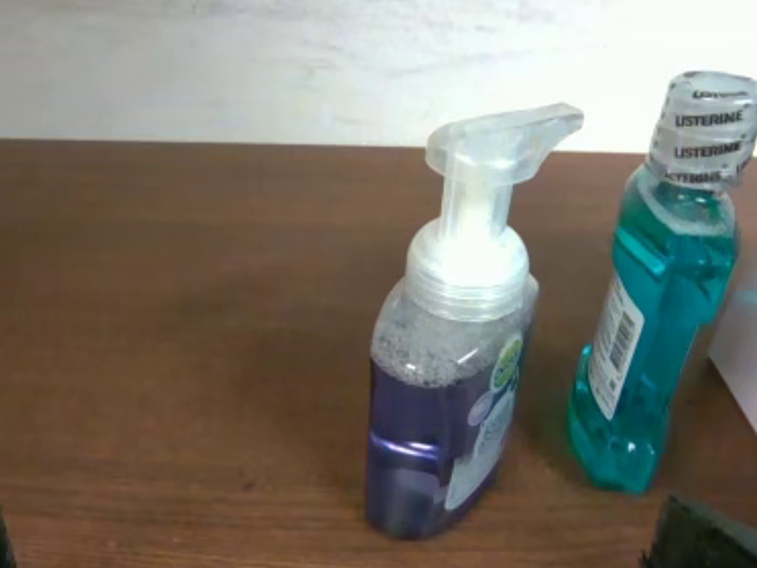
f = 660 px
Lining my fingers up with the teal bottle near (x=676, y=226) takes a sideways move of 4.7 inches right.
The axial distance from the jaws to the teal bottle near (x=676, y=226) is 5.9 inches.
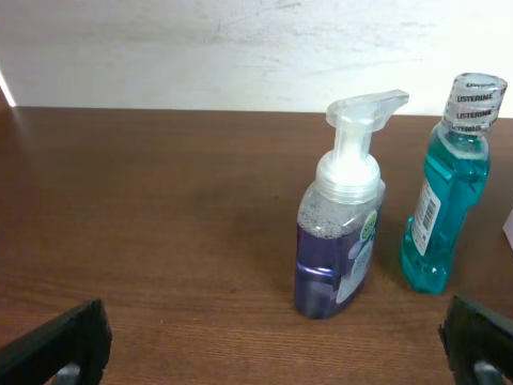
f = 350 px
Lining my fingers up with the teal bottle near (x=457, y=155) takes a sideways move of 4.7 inches right.
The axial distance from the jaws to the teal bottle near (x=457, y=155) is 5.9 inches.
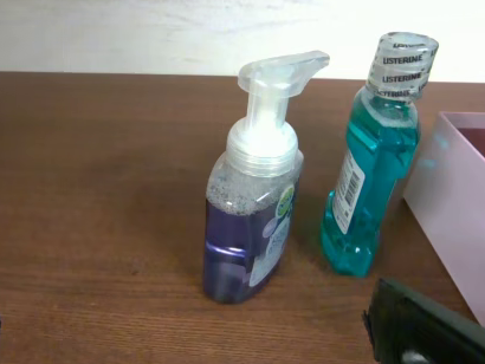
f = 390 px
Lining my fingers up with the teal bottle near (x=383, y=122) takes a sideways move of 4.7 inches right.
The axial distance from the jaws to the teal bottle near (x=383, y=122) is 5.9 inches.
